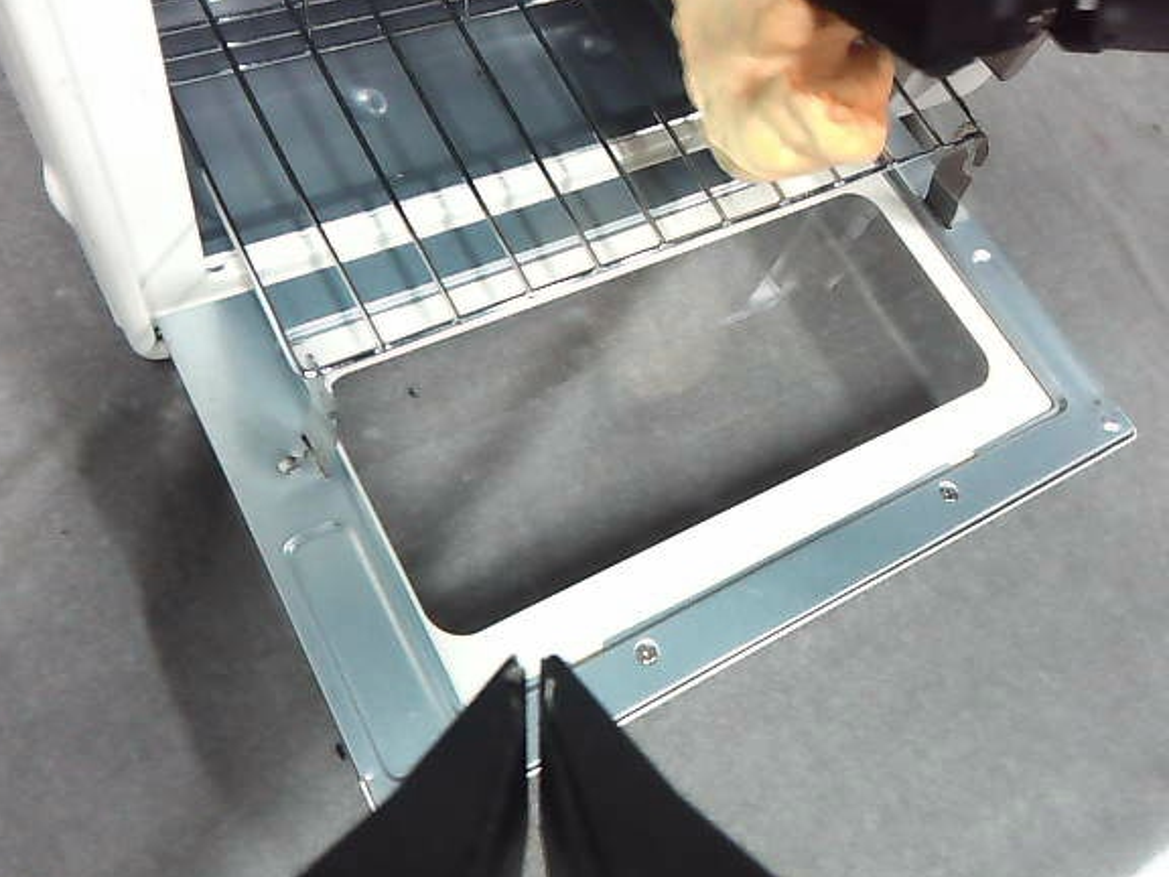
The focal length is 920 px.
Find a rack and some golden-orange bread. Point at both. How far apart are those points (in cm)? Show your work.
Rack: at (423, 153), depth ≈ 33.5 cm
Golden-orange bread: at (788, 86), depth ≈ 23.9 cm
Difference across the image ≈ 10.7 cm
Depth difference = 33.5 - 23.9 = 9.6 cm
Straight-line distance = √(difference across the image² + depth difference²) = √(10.7² + 9.6²) = 14.4 cm
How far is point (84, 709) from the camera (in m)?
0.265
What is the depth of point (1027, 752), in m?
0.320
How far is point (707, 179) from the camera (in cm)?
34.4
